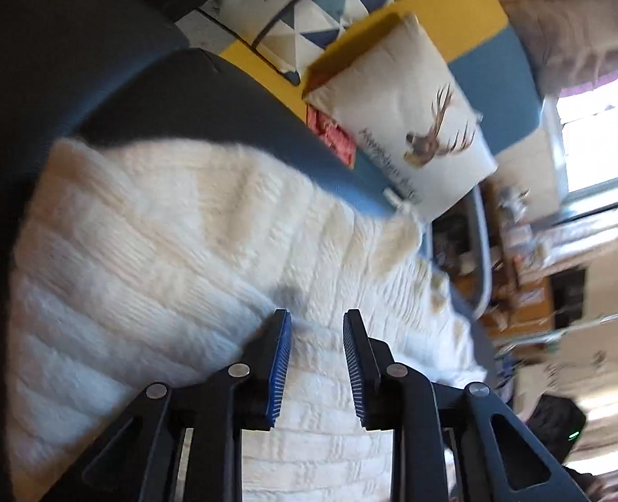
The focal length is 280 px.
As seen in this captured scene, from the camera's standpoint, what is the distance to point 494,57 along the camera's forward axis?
468mm

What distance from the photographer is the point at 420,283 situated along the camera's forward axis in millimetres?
240

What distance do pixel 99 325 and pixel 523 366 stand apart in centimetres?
312.3

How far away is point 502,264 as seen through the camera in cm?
92.3

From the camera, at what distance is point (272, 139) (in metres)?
0.17

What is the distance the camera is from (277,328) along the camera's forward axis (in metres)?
0.11

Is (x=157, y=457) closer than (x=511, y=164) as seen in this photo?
Yes

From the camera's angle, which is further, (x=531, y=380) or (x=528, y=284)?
(x=531, y=380)

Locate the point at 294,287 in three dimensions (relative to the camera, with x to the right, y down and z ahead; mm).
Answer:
(-7, 19, 137)

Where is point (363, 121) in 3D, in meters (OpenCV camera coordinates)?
(0.120, -0.287, 0.548)

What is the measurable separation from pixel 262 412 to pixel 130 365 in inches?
1.95

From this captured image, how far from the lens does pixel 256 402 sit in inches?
2.82

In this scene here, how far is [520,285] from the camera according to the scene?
3.582 feet

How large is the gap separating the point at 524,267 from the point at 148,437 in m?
1.60

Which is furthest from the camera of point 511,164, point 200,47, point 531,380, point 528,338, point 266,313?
point 531,380

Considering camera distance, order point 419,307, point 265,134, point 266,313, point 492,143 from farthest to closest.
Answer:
point 492,143
point 419,307
point 265,134
point 266,313

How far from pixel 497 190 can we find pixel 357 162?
929 mm

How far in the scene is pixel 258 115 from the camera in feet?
0.55

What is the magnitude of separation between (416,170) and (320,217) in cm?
57.5

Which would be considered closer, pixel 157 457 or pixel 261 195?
pixel 157 457

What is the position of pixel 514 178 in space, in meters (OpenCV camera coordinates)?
(1.030, -0.359, 1.054)

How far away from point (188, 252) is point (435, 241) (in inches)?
52.87

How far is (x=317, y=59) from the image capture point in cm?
48.7
